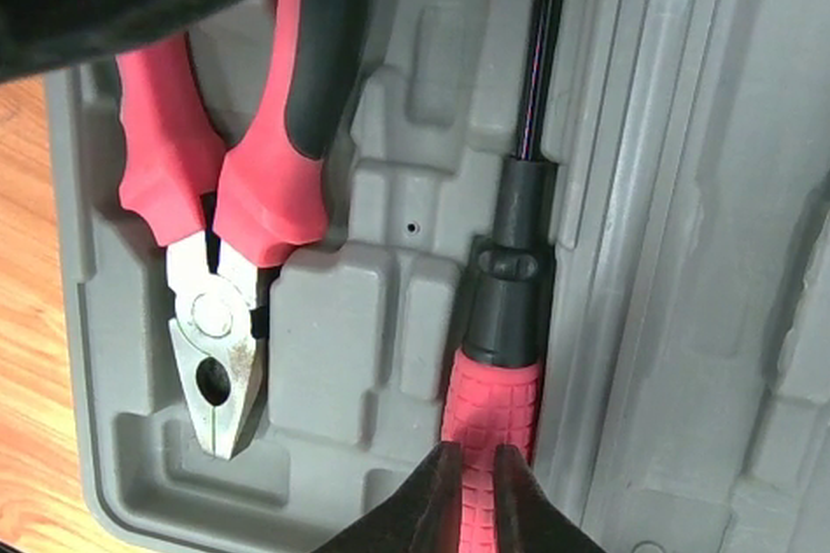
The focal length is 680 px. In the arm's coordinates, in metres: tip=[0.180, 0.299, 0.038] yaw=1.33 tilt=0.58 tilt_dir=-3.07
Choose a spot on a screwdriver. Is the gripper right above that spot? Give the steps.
Screwdriver: pixel (498, 361)
Where the gripper would land: (479, 459)
Error right in the picture ~ 0.005 m
Error up in the picture ~ 0.023 m
Picture right, in the arm's axes = (cos(yaw), sin(yaw)) = (cos(1.33), sin(1.33)) = (0.238, 0.971)
Picture up, in the arm's axes = (-sin(yaw), cos(yaw)) = (-0.971, 0.238)
Move = error right * picture right + error up * picture up = 0.005 * (0.238, 0.971) + 0.023 * (-0.971, 0.238) = (-0.021, 0.010) m
Target = tip + move = (0.180, 0.299) + (-0.021, 0.010) = (0.159, 0.309) m
Length of the move = sqrt((-0.021)**2 + 0.010**2) = 0.023 m
Lined up (within 0.02 m)? 0.023 >= 0.02, so no
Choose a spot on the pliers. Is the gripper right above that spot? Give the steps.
Pliers: pixel (228, 212)
Where the gripper would land: (479, 459)
Error right in the picture ~ -0.054 m
Error up in the picture ~ 0.053 m
Picture right, in the arm's axes = (cos(yaw), sin(yaw)) = (cos(1.33), sin(1.33)) = (0.238, 0.971)
Picture up, in the arm's axes = (-sin(yaw), cos(yaw)) = (-0.971, 0.238)
Move = error right * picture right + error up * picture up = -0.054 * (0.238, 0.971) + 0.053 * (-0.971, 0.238) = (-0.064, -0.040) m
Target = tip + move = (0.180, 0.299) + (-0.064, -0.040) = (0.116, 0.259) m
Length of the move = sqrt((-0.064)**2 + (-0.040)**2) = 0.075 m
Lined up (within 0.02 m)? 0.075 >= 0.02, so no
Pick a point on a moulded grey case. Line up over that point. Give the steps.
Moulded grey case: pixel (809, 364)
Where the gripper would land: (479, 459)
Error right in the picture ~ 0.067 m
Error up in the picture ~ 0.024 m
Picture right, in the arm's axes = (cos(yaw), sin(yaw)) = (cos(1.33), sin(1.33)) = (0.238, 0.971)
Picture up, in the arm's axes = (-sin(yaw), cos(yaw)) = (-0.971, 0.238)
Move = error right * picture right + error up * picture up = 0.067 * (0.238, 0.971) + 0.024 * (-0.971, 0.238) = (-0.007, 0.071) m
Target = tip + move = (0.180, 0.299) + (-0.007, 0.071) = (0.173, 0.370) m
Length of the move = sqrt((-0.007)**2 + 0.071**2) = 0.071 m
Lined up already (within 0.02 m)? 0.071 >= 0.02, so no
